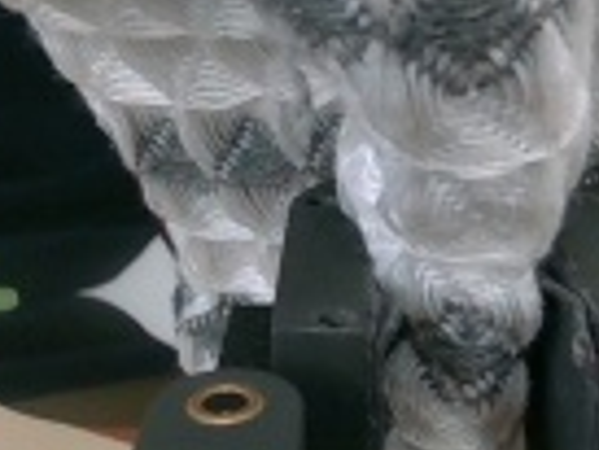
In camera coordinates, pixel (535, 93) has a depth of 7.1 cm.
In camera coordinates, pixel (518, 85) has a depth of 7.1 cm.
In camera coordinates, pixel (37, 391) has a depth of 18.5 cm.
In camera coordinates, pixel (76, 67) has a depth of 8.6 cm.
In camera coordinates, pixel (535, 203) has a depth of 7.7 cm.
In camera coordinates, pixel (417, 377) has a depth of 8.5 cm.
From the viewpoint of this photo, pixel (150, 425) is 6.8 cm away.
